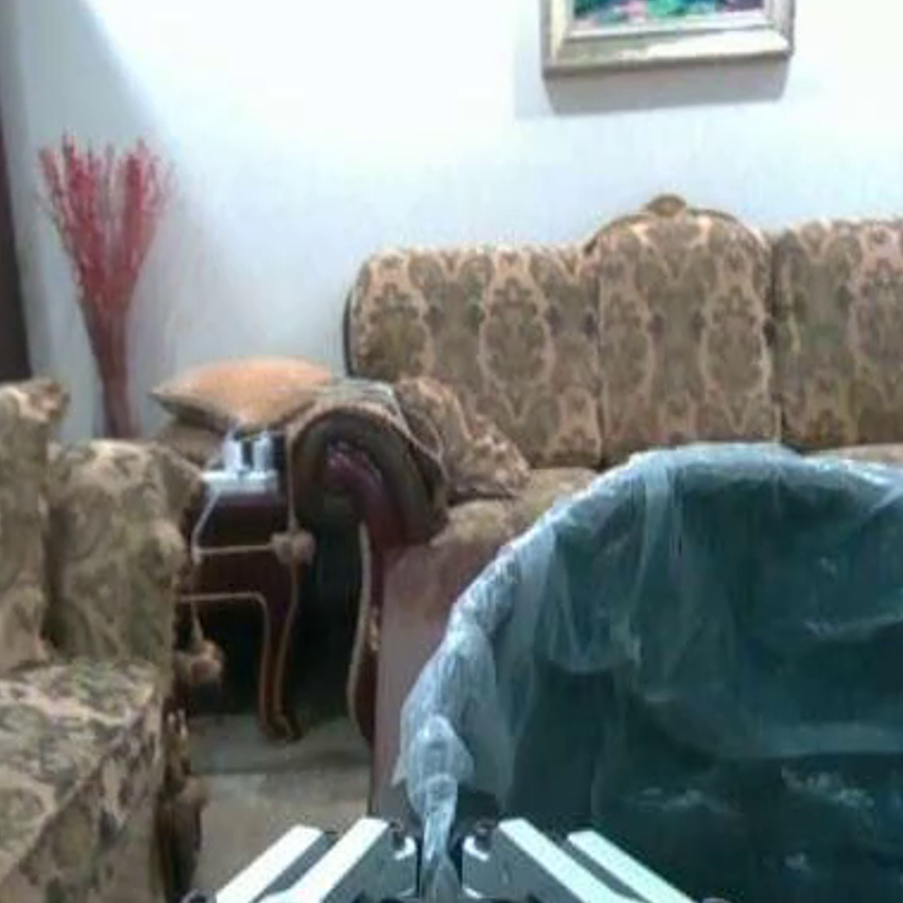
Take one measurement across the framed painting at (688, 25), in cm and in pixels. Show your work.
True size ≈ 79.6 cm
Edge pixels: (544, 25), (792, 25)
Size in the image = 792 − 544 = 248 px
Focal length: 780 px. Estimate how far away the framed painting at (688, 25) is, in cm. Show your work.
Depth = focal length × true size / size in the image = 780 × 79.6 / 248 = 250.4 cm
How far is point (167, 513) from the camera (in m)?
1.34
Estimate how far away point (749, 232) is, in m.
2.36
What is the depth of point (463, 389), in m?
2.34
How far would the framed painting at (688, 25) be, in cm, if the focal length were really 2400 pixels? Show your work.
Depth = focal length × true size / size in the image = 2400 × 79.6 / 248 = 770.3 cm
